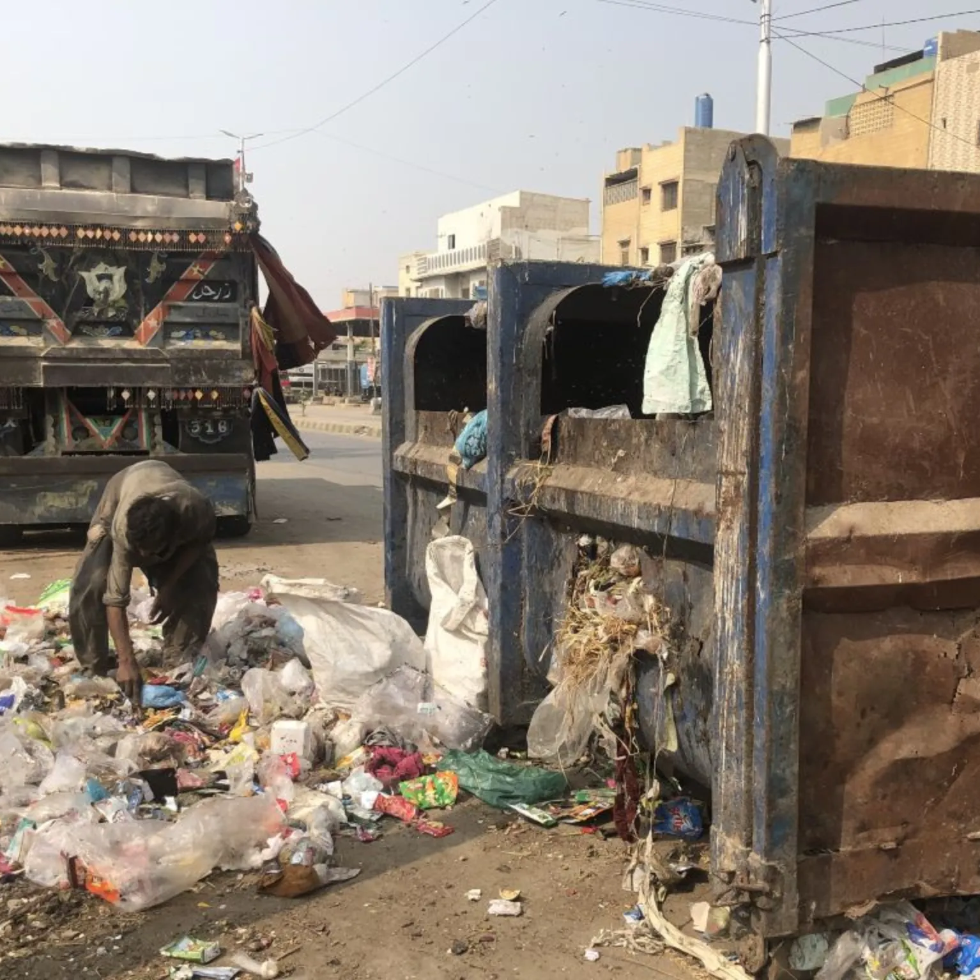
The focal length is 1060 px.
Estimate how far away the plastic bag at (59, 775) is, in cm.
340.2
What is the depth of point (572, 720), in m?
2.973
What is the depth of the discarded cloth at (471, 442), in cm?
375.6
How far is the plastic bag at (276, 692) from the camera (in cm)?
422.7
